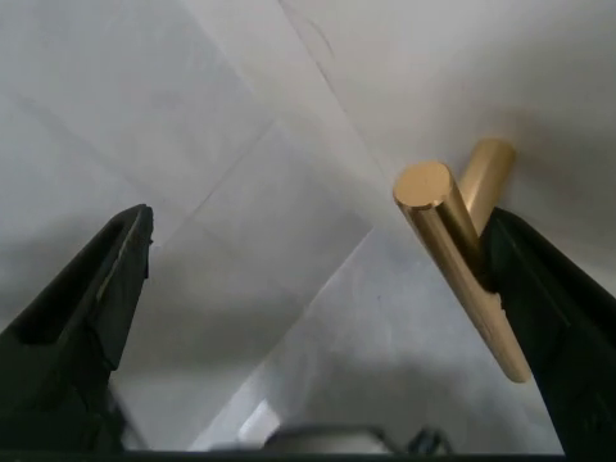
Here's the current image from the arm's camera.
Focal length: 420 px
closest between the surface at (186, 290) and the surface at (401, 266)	the surface at (186, 290)
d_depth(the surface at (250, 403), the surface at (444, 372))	15.5cm
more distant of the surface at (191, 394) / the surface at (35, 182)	the surface at (191, 394)
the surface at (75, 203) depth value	51.3cm
